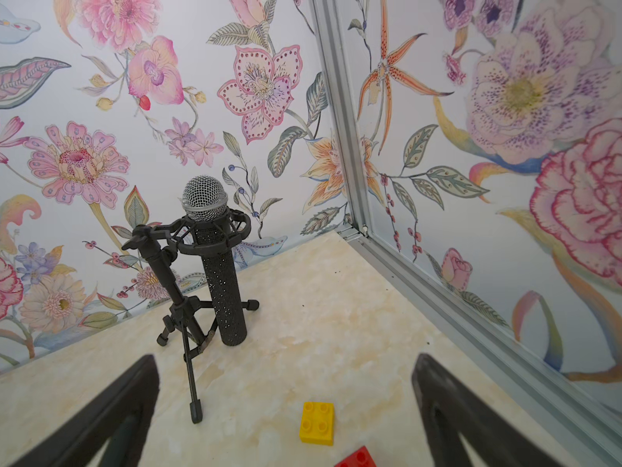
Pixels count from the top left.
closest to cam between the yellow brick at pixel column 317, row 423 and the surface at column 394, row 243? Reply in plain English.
Weighing the yellow brick at pixel column 317, row 423 against the surface at column 394, row 243 for camera distance, the nearer is the yellow brick at pixel column 317, row 423.

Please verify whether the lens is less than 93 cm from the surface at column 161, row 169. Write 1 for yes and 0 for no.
1

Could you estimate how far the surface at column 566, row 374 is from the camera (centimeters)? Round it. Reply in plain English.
Relative to the camera, the surface at column 566, row 374 sits at a depth of 32 cm.

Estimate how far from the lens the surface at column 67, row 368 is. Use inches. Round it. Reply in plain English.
From the viewpoint of this photo, the surface at column 67, row 368 is 17 in away.

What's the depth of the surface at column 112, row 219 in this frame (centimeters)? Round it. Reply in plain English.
Along the camera's viewing axis, the surface at column 112, row 219 is 46 cm out.

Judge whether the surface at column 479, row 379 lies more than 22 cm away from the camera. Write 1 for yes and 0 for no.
1

